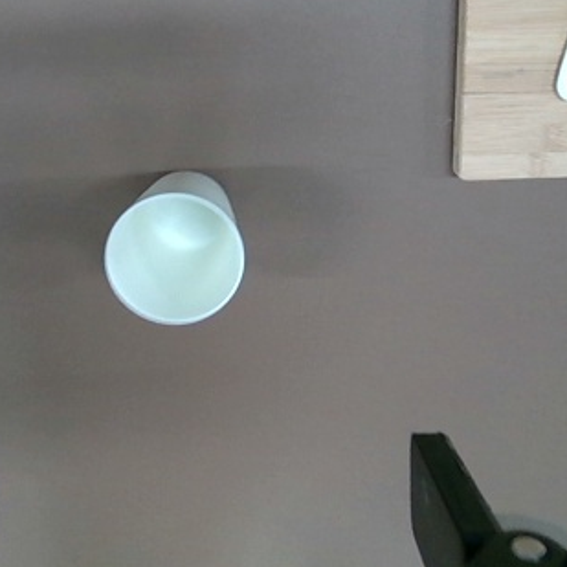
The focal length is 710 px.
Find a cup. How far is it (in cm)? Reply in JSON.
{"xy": [177, 244], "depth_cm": 44.5}
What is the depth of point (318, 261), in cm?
47.5
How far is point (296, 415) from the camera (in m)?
0.510
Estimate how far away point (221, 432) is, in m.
0.515
